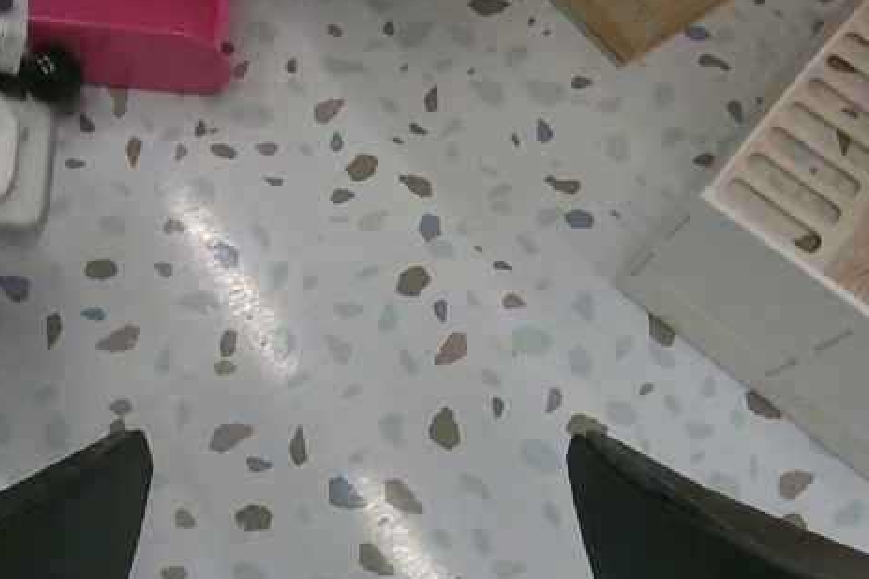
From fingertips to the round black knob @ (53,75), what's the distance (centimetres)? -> Approximately 30.6 cm.
